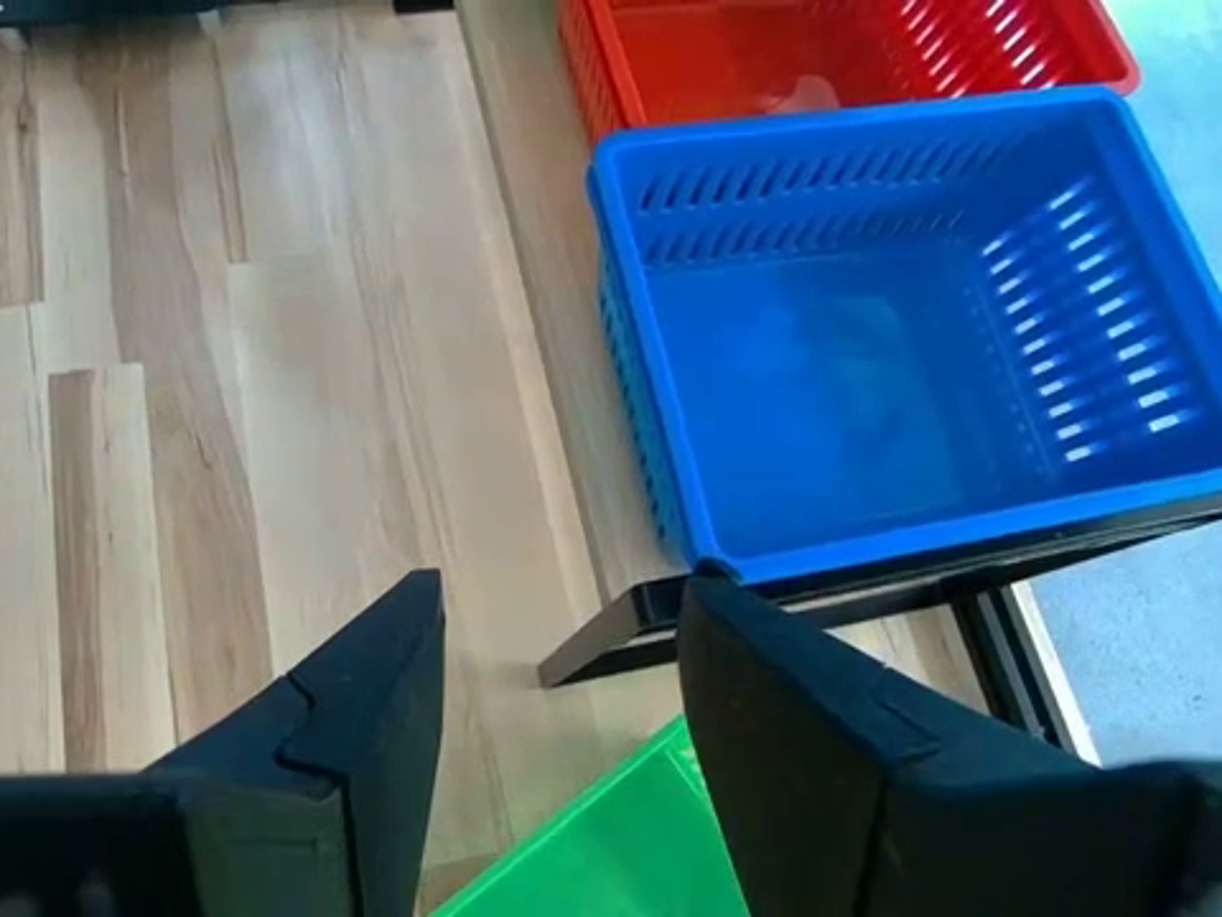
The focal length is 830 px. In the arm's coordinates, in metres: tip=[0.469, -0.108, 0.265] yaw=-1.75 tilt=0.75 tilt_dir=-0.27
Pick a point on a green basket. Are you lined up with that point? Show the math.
Green basket: at (622, 857)
Going straight down, the gripper lands at: (466, 735)
Offset right in the picture ≈ 0.068 m
Offset up in the picture ≈ -0.049 m
Picture right, in the arm's axes = (cos(yaw), sin(yaw)) = (cos(-1.75), sin(-1.75)) = (-0.178, -0.984)
Picture up, in the arm's axes = (-sin(yaw), cos(yaw)) = (0.984, -0.178)
Move = offset right × picture right + offset up × picture up = 0.068 × (-0.178, -0.984) + (-0.049) × (0.984, -0.178) = (-0.060, -0.058) m
Goal = tip + move = (0.469, -0.108) + (-0.060, -0.058) = (0.409, -0.166) m
Distance to move = √((-0.060)² + (-0.058)²) = 0.083 m
Lined up (within 0.02 m)? 0.083 ≥ 0.02, so no
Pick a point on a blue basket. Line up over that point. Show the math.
Blue basket: at (935, 365)
Going straight down, the gripper lands at: (466, 735)
Offset right in the picture ≈ 0.217 m
Offset up in the picture ≈ 0.165 m
Picture right, in the arm's axes = (cos(yaw), sin(yaw)) = (cos(-1.75), sin(-1.75)) = (-0.178, -0.984)
Picture up, in the arm's axes = (-sin(yaw), cos(yaw)) = (0.984, -0.178)
Move = offset right × picture right + offset up × picture up = 0.217 × (-0.178, -0.984) + 0.165 × (0.984, -0.178) = (0.124, -0.243) m
Goal = tip + move = (0.469, -0.108) + (0.124, -0.243) = (0.593, -0.351) m
Distance to move = √(0.124² + (-0.243)²) = 0.273 m
Lined up already (within 0.02 m)? 0.273 ≥ 0.02, so no
